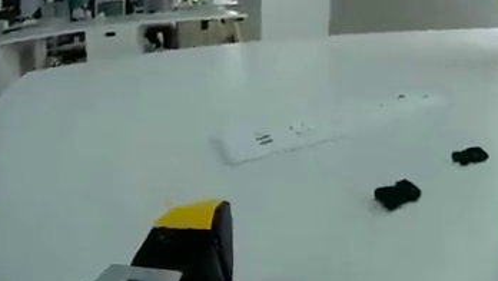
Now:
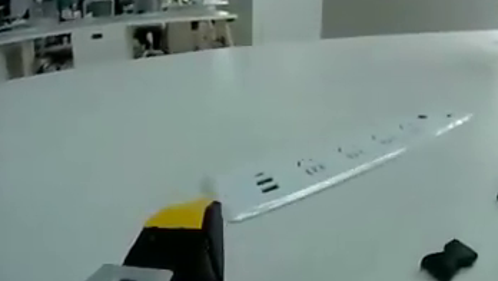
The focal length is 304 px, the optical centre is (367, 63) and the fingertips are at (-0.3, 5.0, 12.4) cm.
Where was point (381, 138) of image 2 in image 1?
[384, 128]
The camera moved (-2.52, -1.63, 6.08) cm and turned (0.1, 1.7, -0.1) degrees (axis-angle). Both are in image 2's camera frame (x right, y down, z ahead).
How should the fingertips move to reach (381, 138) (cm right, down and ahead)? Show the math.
Same point in image 1: (384, 128)
Lens distortion: too large to triangulate
Estimated depth ≈ 29.6 cm
Right of the camera = (x − centre x) × depth ÷ focal length = (381 − 367) × 29.6 ÷ 304 = 1.4 cm
Down from the camera = (y − centre y) × depth ÷ focal length = (138 − 63) × 29.6 ÷ 304 = 7.3 cm
Offset = (right, down, depth) − fingertips = (1.4, 7.3, 29.6) − (-0.3, 5.0, 12.4) = (1.7, 2.3, 17.2) cm
Is that point where the fingertips would close? no
